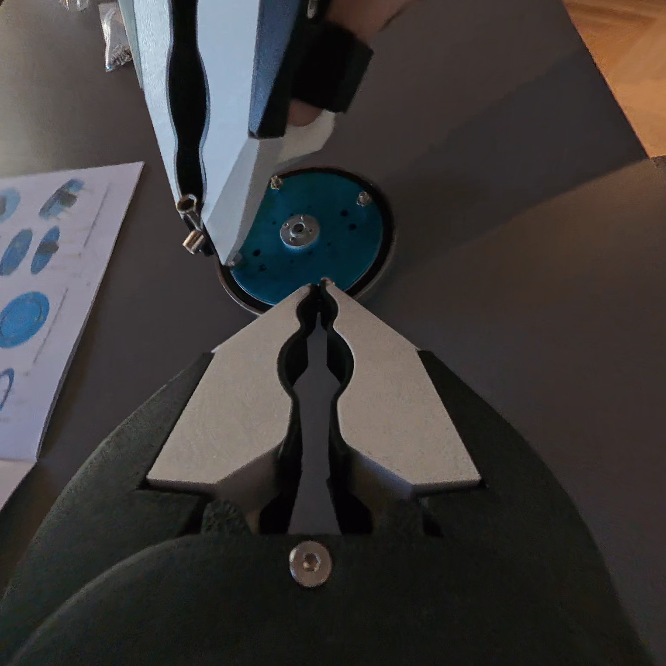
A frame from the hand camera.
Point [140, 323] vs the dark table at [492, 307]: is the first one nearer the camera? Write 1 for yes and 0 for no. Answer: 0
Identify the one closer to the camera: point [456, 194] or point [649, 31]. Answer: point [456, 194]
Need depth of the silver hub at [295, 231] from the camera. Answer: 176 mm
